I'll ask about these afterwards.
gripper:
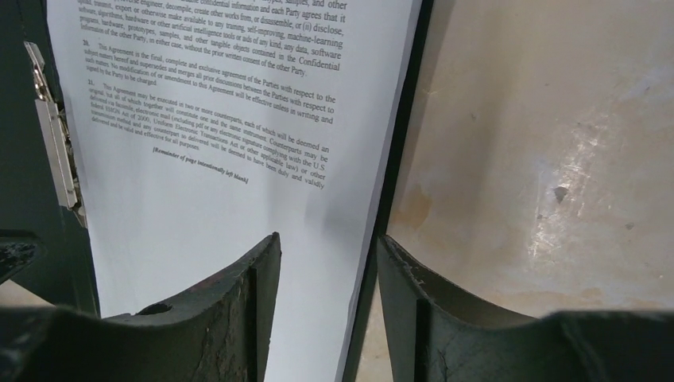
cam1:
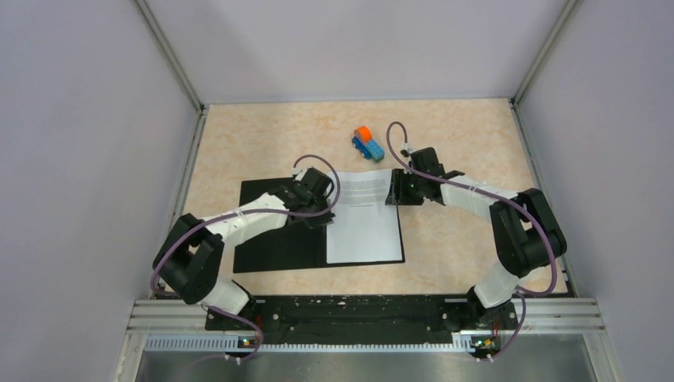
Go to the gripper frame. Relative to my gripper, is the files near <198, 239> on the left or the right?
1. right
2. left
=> 2. left
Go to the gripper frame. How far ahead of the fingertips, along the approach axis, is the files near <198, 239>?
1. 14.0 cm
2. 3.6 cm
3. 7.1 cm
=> 2. 3.6 cm
